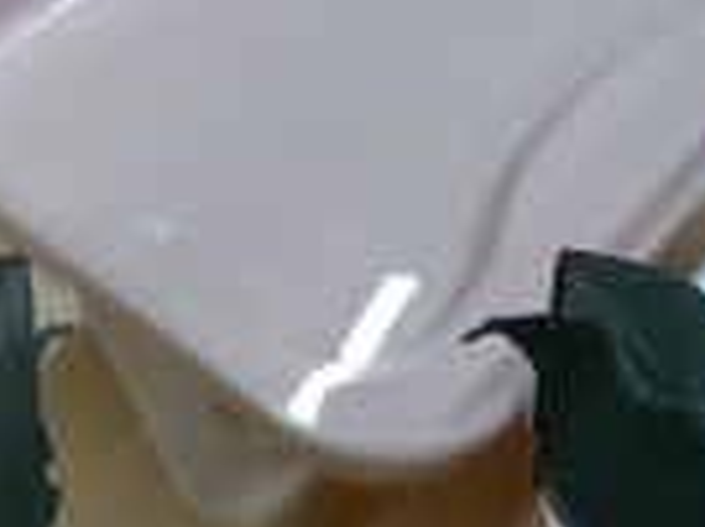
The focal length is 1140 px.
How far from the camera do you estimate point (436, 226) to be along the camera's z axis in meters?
0.234

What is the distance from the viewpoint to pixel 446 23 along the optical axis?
269 millimetres

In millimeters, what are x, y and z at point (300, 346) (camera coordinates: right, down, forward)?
(-10, 16, 211)

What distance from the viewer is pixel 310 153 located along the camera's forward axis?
24.5 centimetres

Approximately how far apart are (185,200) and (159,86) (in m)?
0.034

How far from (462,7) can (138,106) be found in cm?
7.9

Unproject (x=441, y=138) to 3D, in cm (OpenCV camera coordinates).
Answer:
(1.8, -2.6, 24.8)

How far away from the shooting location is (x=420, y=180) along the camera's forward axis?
0.242 m

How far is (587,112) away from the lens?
0.249m

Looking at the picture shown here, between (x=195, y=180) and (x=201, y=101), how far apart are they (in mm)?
22

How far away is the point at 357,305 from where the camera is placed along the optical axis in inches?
8.74

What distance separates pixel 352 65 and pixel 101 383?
4.43 inches

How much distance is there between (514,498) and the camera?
30.5 cm

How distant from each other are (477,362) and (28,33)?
13.2 cm

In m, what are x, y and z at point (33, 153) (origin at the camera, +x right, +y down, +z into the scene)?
(-0.069, -0.023, 0.240)

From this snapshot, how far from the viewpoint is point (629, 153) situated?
9.36 inches

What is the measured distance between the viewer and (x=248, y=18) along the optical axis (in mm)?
269

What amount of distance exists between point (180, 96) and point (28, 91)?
3.4cm
